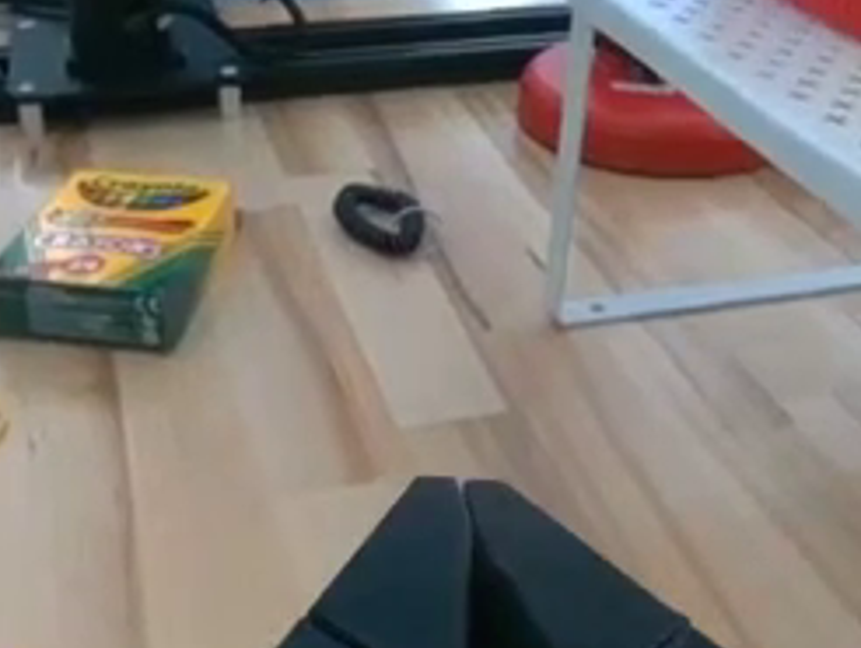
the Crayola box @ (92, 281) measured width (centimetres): 8
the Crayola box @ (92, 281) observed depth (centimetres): 43
